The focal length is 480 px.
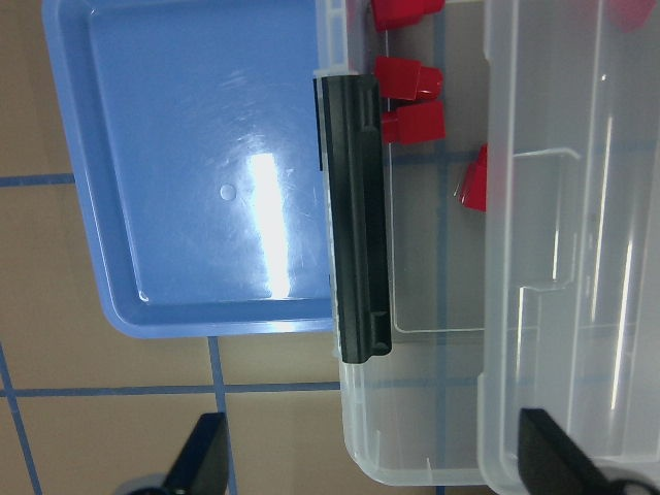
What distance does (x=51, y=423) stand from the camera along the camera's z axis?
54.8 cm

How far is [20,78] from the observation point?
44.0cm

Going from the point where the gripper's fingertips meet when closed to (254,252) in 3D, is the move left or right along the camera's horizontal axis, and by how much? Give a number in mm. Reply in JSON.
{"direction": "left", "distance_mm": 91}

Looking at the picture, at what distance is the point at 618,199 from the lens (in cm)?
44.6

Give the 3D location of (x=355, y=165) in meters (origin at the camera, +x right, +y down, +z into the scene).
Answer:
(0.013, -0.048, 0.275)

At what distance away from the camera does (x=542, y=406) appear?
50.3 cm

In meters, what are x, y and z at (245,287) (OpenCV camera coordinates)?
(-0.088, 0.038, 0.487)

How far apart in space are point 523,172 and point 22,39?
1.553 ft

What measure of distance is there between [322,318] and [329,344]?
48 millimetres

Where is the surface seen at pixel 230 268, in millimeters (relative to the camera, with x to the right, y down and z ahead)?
(-103, 19, 482)

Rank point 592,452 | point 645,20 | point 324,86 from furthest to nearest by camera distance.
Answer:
point 592,452
point 645,20
point 324,86

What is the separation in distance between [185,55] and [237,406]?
36.3 centimetres

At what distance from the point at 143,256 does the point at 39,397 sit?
0.220m

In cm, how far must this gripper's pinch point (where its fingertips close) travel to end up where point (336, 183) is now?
15.0

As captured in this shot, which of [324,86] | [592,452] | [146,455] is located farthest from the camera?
[146,455]

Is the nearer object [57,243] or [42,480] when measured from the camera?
[57,243]

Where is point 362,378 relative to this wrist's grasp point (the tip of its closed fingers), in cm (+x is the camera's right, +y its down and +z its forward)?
(0.7, 2.7, 15.2)

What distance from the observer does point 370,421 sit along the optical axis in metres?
0.332

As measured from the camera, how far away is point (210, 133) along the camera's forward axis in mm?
446

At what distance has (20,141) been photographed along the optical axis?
0.457 m

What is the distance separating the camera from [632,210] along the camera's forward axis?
1.469ft

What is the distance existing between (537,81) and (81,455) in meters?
0.628

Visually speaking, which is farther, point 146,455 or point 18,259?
point 146,455

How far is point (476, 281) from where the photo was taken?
0.474 metres

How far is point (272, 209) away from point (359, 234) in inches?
7.66

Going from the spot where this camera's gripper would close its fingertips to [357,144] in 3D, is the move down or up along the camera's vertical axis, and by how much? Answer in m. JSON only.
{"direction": "up", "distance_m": 0.117}

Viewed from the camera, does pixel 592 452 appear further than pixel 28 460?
No
